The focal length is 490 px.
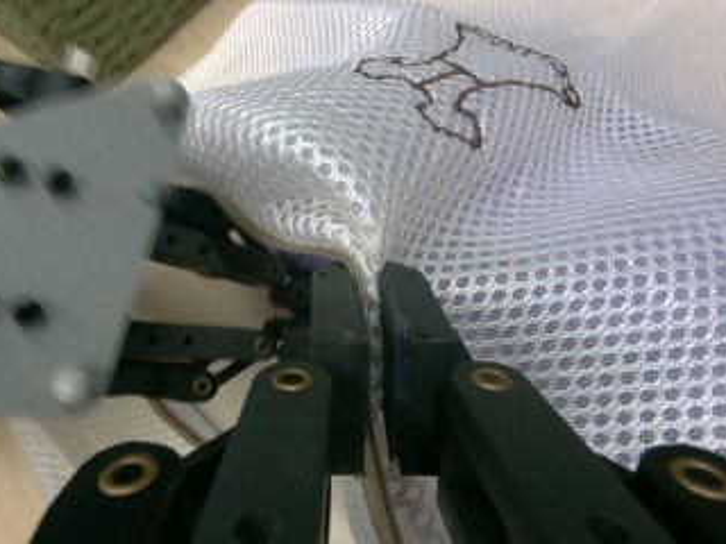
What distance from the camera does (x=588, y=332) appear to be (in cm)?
12.8

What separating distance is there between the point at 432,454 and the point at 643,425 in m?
0.064

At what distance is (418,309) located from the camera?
0.288 feet

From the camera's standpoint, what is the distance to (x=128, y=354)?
0.140 metres

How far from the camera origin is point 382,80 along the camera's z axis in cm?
17.7

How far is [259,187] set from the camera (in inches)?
5.41

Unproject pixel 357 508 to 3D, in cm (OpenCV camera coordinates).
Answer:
(-0.1, 4.3, 9.0)

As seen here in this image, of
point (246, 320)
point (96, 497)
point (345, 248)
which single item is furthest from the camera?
point (246, 320)

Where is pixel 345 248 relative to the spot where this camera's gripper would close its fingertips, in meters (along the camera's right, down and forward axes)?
(-0.003, -0.012, 0.005)

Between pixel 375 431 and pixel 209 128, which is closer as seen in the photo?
pixel 375 431

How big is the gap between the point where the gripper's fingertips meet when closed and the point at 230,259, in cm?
5.7

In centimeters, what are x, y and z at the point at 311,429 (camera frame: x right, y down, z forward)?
(-0.6, 2.0, 6.1)

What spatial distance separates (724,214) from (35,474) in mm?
276

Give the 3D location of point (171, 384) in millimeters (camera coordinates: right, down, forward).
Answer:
(-59, 35, 147)

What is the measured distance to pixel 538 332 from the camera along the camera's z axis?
128 millimetres

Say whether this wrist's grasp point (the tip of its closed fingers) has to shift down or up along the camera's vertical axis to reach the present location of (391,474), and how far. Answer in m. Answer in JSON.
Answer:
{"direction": "down", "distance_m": 0.031}

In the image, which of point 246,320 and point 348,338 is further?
point 246,320

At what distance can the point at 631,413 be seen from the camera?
0.389 feet

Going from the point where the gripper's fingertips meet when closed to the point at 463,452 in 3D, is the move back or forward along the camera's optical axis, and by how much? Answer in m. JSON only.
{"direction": "back", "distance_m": 0.042}

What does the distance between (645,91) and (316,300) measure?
0.221 metres

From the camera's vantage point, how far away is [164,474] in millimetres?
55

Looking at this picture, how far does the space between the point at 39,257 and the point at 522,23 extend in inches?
9.64

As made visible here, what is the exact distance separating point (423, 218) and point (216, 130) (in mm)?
64

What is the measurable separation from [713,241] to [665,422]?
0.199 ft

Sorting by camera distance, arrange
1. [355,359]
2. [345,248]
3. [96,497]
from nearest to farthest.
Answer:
[96,497] < [355,359] < [345,248]

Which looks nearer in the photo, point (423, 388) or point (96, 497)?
point (96, 497)

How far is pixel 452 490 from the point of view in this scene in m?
0.074
